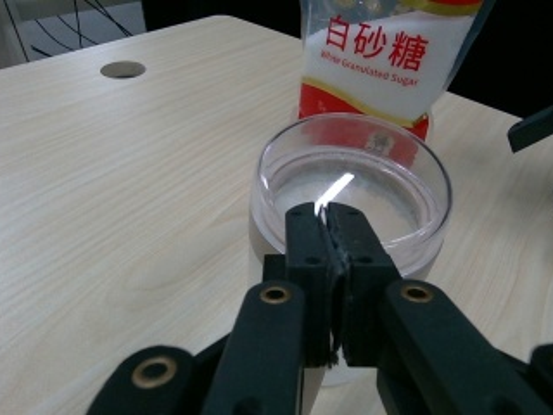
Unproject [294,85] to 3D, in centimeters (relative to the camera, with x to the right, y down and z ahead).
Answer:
(2.2, -14.6, 44.8)

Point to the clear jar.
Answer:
(375, 189)

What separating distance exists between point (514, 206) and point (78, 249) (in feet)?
1.088

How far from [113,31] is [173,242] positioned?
63.42 inches

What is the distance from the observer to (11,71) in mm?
419

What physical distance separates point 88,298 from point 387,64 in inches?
9.38

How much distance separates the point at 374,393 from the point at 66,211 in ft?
0.756

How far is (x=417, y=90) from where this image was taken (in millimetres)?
256

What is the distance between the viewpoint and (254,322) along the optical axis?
0.211 ft

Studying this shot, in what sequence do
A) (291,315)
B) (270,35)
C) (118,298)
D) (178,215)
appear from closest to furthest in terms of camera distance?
1. (291,315)
2. (118,298)
3. (178,215)
4. (270,35)

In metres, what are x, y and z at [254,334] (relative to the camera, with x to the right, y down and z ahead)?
(-0.003, 0.021, 0.062)

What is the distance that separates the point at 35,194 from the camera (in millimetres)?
278

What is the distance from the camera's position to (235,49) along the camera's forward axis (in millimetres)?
519

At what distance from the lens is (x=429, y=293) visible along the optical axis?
0.071 meters

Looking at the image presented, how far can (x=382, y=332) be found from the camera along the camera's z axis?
0.076 metres

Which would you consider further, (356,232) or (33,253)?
(33,253)

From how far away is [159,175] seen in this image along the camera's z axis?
303mm

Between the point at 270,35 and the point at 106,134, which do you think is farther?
the point at 270,35
